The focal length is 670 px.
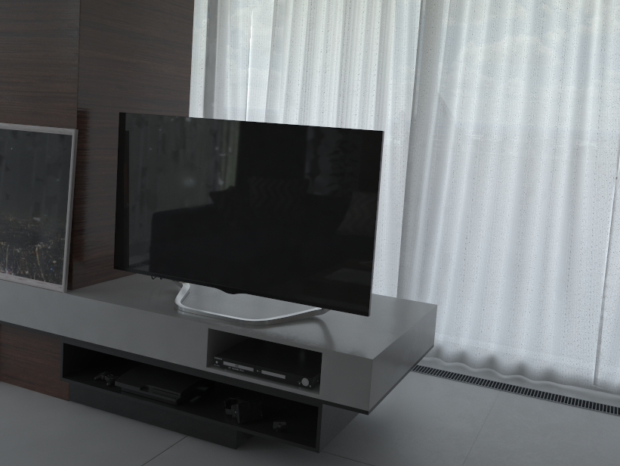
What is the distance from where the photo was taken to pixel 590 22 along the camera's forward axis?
3.24m

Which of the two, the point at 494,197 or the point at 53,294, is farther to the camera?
the point at 494,197

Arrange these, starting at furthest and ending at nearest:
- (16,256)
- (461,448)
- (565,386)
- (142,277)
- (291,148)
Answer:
(565,386)
(142,277)
(16,256)
(461,448)
(291,148)

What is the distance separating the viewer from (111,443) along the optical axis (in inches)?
106

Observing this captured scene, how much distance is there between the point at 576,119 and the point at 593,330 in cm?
110

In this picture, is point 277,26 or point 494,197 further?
point 277,26

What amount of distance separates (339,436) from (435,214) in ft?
4.68

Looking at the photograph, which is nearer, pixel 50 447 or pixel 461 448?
pixel 50 447

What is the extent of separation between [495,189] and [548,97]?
56 centimetres

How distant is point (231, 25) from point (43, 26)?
1501 millimetres

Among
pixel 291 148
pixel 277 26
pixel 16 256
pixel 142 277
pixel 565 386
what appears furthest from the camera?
pixel 277 26

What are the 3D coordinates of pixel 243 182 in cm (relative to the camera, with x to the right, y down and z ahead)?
(-27, -20, 271)

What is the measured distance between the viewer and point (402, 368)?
269cm

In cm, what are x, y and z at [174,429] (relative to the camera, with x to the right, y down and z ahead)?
(-55, 80, 282)

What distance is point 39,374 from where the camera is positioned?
312cm

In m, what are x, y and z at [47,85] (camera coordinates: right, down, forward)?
(-1.14, -0.64, 2.91)

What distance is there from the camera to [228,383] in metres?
2.61

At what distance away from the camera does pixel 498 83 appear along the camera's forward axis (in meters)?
3.52

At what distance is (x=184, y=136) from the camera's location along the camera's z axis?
111 inches

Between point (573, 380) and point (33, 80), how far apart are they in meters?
3.04

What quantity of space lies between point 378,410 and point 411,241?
3.53 feet

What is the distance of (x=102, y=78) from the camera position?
2954mm

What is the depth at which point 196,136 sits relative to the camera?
110 inches
